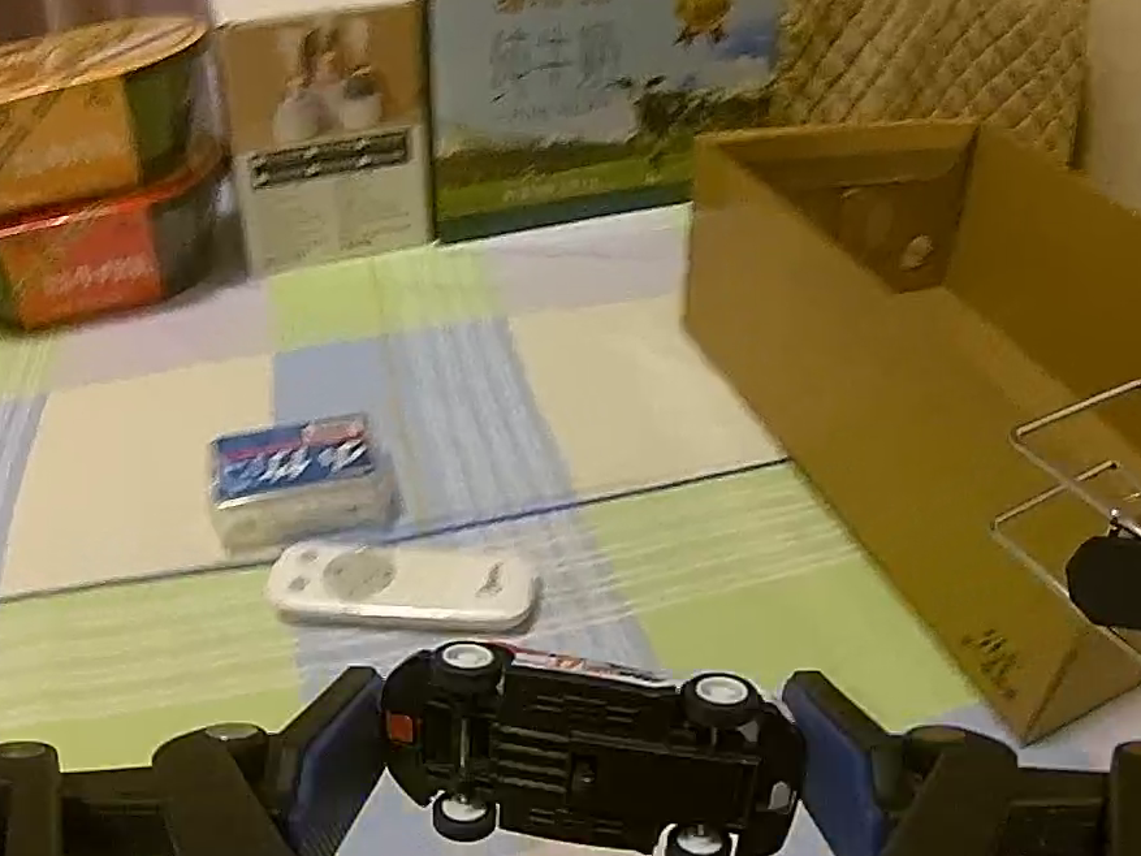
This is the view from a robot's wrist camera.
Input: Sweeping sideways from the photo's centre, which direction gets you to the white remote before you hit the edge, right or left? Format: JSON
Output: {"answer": "left"}
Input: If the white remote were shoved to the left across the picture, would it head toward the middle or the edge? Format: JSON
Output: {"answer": "the edge"}
